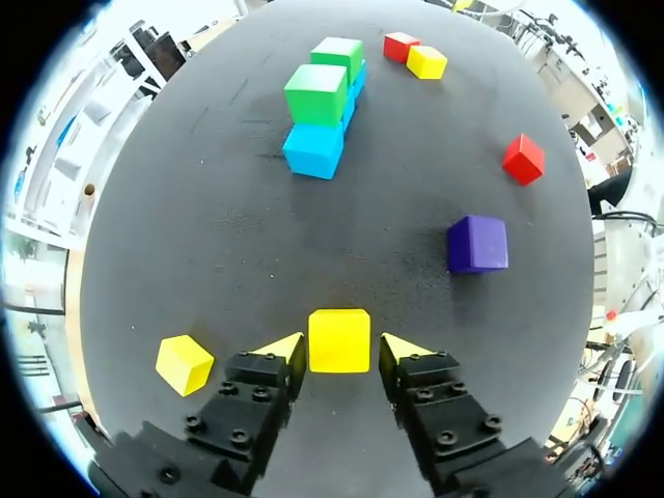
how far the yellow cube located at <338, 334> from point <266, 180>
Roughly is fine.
roughly 12 centimetres

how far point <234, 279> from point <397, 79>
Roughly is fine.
roughly 24 centimetres

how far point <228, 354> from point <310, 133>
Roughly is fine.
roughly 16 centimetres

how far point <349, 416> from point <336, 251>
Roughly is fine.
roughly 11 centimetres

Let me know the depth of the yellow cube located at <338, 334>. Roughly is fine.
Estimated at 10 centimetres.

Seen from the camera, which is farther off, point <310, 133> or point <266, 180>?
The farther one is point <266, 180>.

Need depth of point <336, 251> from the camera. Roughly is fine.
Looks like 14 centimetres.

